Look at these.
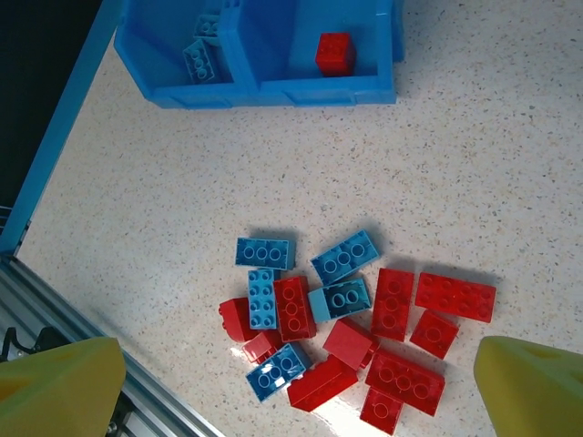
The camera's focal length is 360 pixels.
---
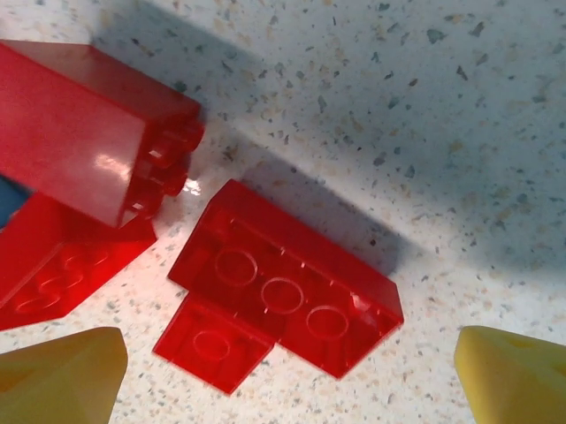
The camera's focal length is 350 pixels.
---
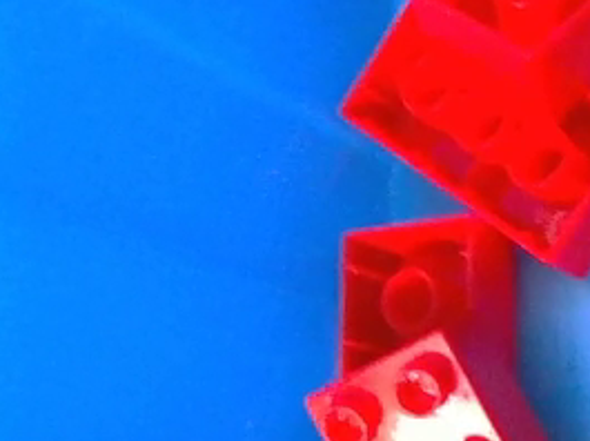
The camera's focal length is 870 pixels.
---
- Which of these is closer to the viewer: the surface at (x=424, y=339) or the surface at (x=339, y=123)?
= surface at (x=424, y=339)
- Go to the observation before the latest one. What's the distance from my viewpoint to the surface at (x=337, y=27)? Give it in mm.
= 89
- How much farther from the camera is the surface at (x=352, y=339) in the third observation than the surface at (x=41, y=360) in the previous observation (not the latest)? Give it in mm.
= 107
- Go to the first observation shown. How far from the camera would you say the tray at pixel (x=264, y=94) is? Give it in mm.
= 380
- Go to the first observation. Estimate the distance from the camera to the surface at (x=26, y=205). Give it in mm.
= 608
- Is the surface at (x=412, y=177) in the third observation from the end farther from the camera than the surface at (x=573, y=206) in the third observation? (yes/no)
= Yes.
